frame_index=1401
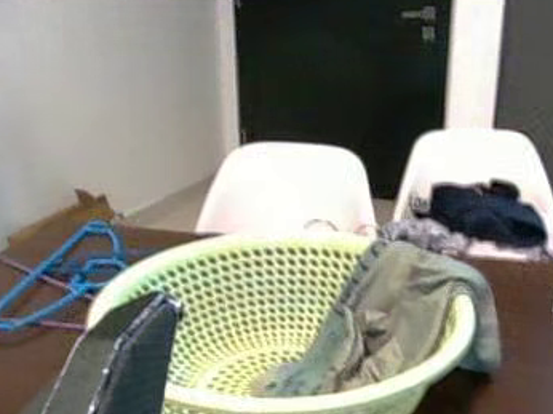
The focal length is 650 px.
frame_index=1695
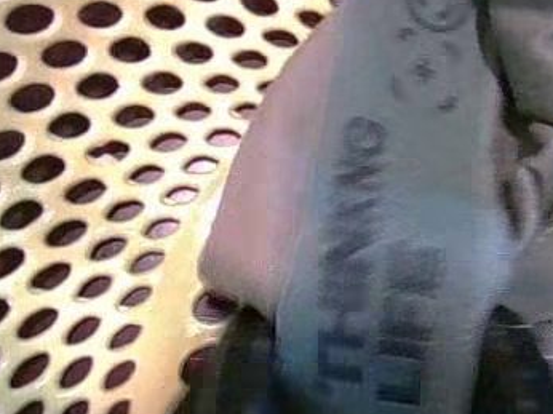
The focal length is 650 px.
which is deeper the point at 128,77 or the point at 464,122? The point at 128,77
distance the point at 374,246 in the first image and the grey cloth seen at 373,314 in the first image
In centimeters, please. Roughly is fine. 7 centimeters
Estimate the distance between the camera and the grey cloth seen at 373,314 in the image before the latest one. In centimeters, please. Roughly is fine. 56 centimeters
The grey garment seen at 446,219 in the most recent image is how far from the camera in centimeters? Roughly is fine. 9 centimeters
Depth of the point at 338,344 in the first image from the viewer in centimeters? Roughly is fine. 56 centimeters
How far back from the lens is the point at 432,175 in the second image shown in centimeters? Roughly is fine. 9 centimeters
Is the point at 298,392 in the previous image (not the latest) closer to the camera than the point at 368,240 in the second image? No
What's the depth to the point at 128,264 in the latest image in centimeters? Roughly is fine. 15 centimeters
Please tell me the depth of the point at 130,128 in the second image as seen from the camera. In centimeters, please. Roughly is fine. 16 centimeters
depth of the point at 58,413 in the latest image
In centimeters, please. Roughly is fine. 14 centimeters
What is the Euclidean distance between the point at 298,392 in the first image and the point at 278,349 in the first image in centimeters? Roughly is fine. 12 centimeters
